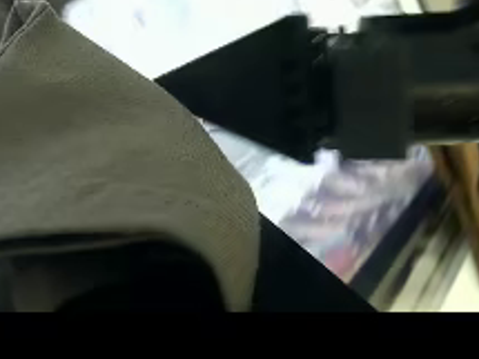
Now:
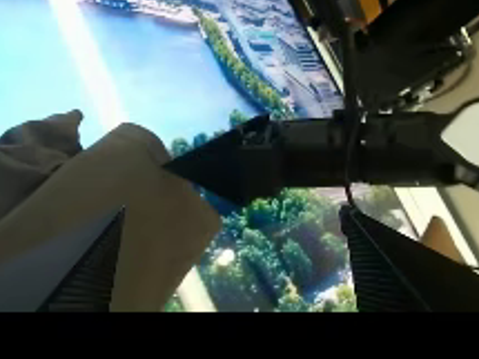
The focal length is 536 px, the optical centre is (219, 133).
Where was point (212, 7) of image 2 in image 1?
out of view
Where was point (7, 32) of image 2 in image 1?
out of view
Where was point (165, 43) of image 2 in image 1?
out of view
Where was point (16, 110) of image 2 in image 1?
out of view
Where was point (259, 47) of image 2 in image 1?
out of view
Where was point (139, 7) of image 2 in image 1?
out of view
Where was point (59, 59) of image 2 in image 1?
out of view
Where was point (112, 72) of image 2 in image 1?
out of view
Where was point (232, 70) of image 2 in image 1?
out of view
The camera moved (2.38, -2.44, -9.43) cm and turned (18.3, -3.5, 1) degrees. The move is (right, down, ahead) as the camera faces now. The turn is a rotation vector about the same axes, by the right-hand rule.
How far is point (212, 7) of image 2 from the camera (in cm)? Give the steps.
Same point in image 1: out of view, so can't triangulate
Depth by eye ≈ 74.9 cm
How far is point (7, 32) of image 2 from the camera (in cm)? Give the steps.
Same point in image 1: out of view, so can't triangulate
Depth by eye ≈ 49.7 cm
